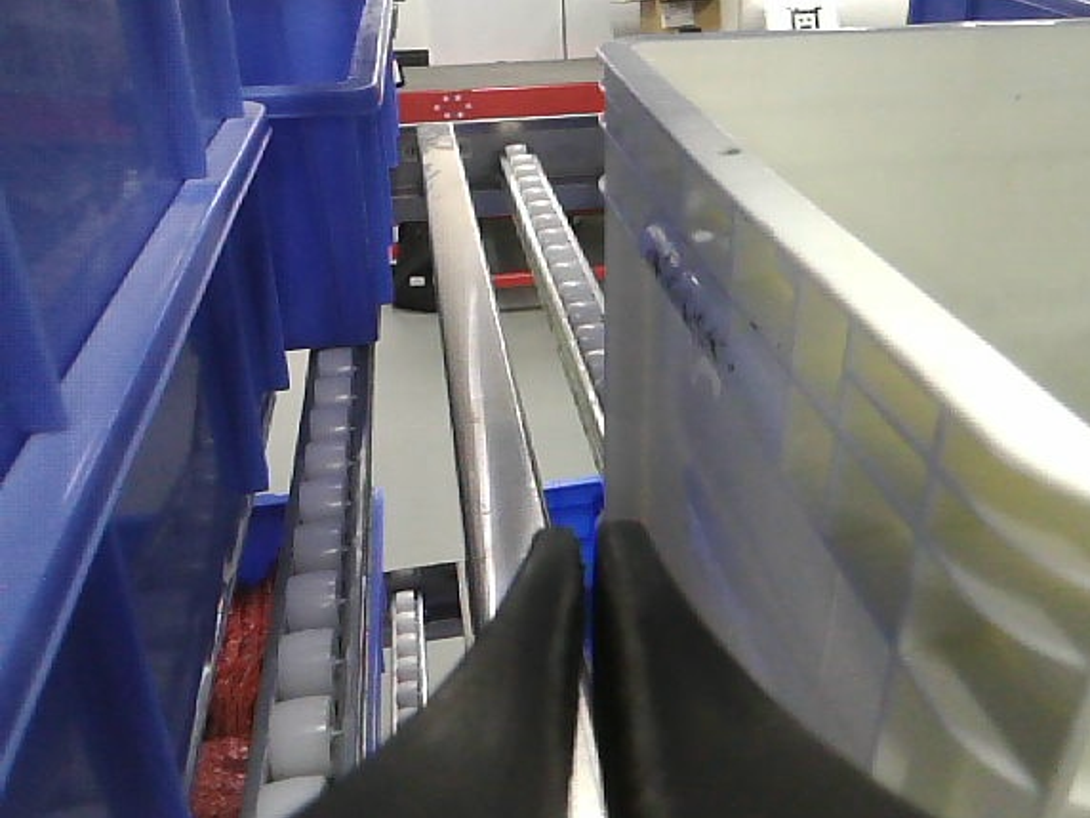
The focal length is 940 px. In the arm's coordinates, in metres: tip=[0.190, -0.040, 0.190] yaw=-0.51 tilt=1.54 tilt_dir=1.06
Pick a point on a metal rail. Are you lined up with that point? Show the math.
Metal rail: pixel (477, 414)
Spot straight below the gripper: (591, 743)
Error right in the picture ≈ -0.055 m
Error up in the picture ≈ 0.354 m
Picture right, in the arm's axes = (cos(yaw), sin(yaw)) = (cos(-0.51), sin(-0.51)) = (0.873, -0.488)
Picture up, in the arm's axes = (-sin(yaw), cos(yaw)) = (0.488, 0.873)
Move = error right × picture right + error up × picture up = -0.055 × (0.873, -0.488) + 0.354 × (0.488, 0.873) = (0.125, 0.336) m
New position = tip + move = (0.190, -0.040) + (0.125, 0.336) = (0.315, 0.296) m
Length of the move = √(0.125² + 0.336²) = 0.358 m
Lined up (within 0.02 m)? 0.358 ≥ 0.02, so no
